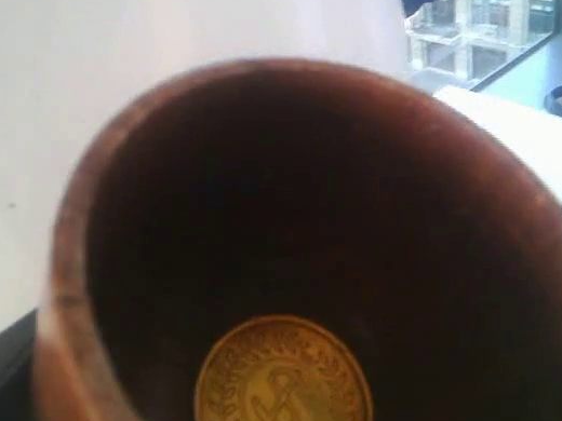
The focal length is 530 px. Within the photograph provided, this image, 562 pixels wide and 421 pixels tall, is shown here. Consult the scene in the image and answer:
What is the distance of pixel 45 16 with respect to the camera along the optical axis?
1.365ft

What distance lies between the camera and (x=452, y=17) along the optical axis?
87.12 inches

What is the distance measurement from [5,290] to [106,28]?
25.8 centimetres

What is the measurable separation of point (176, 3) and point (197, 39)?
0.04 metres

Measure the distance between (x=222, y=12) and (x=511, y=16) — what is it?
6.101 feet

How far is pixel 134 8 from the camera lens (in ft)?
1.50

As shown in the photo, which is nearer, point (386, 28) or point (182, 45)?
point (182, 45)

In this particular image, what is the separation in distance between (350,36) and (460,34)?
1.79 m

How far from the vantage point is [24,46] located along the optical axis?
415 mm

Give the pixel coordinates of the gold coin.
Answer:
(283, 388)

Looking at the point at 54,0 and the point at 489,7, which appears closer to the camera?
the point at 54,0

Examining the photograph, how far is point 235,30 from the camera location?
20.86 inches

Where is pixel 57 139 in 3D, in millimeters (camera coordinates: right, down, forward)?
(-198, -63, 463)

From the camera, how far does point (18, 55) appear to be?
0.41 metres

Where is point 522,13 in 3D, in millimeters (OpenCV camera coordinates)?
(900, -737, 1994)

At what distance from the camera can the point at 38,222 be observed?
484 millimetres

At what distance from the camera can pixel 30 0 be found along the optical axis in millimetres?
405

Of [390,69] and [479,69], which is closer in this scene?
[390,69]
